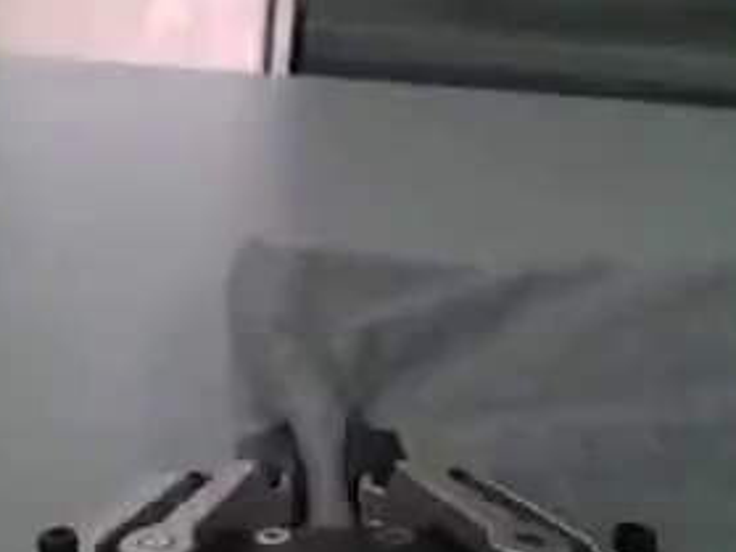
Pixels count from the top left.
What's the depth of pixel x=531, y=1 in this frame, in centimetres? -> Around 133.6 cm.
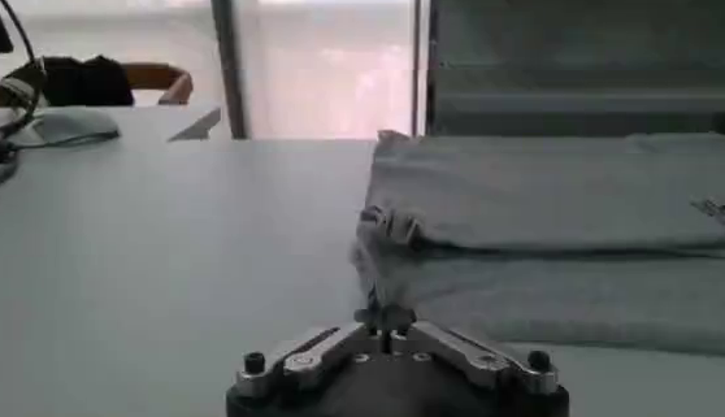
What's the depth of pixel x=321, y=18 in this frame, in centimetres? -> Around 153.8 cm.
